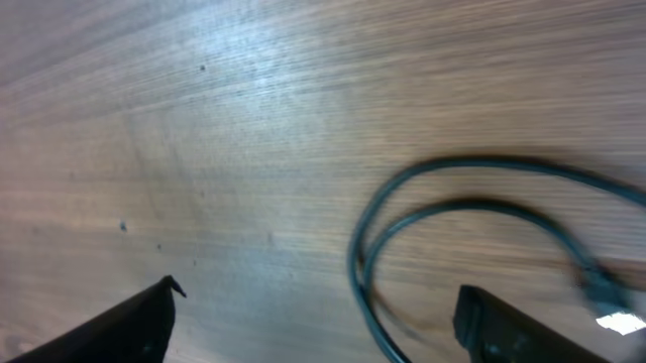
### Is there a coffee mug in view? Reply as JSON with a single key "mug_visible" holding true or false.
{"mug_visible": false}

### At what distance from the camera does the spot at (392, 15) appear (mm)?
148 mm

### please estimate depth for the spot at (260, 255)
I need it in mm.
233 mm

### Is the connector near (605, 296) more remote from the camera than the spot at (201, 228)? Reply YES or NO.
NO

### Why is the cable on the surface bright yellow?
The cable isn't bright yellow; it's a dark, bluish-black colour.

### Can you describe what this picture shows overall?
A dark cable lies in a curve on a brown wood-grain surface, with what looks like a connector on it at the right. Two black gripper fingertips poke in along the bottom edge. The image is somewhat blurry, and a few small dark specks are scattered on the surface.

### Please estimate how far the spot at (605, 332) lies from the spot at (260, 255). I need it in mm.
199 mm

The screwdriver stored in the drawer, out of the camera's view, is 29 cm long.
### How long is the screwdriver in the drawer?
The screwdriver in the drawer is 29 cm long.

